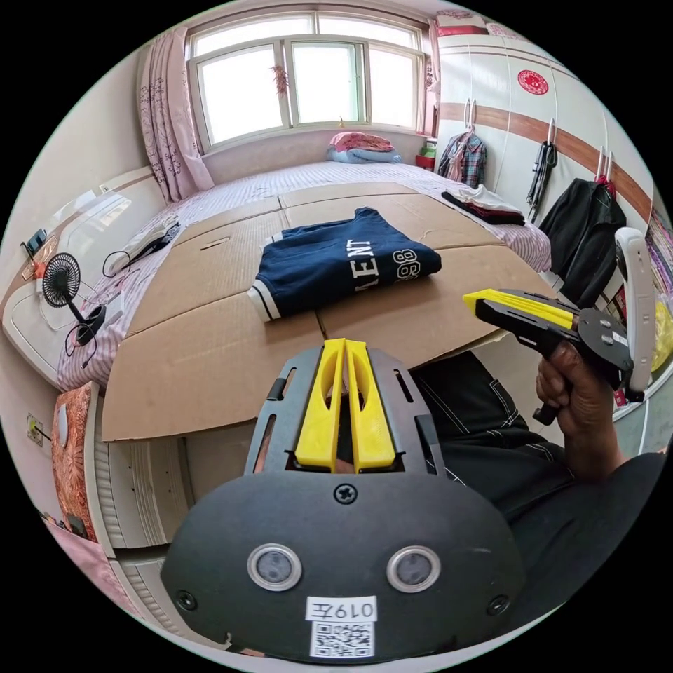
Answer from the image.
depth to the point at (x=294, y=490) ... 4.7cm
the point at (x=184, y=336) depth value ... 31.8cm
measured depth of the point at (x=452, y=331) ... 30.1cm
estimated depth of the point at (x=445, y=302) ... 33.8cm
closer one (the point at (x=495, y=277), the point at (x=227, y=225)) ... the point at (x=495, y=277)
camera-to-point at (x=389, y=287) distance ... 36.2cm
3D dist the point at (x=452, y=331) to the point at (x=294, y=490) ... 33.0cm
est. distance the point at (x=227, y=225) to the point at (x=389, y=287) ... 71.1cm
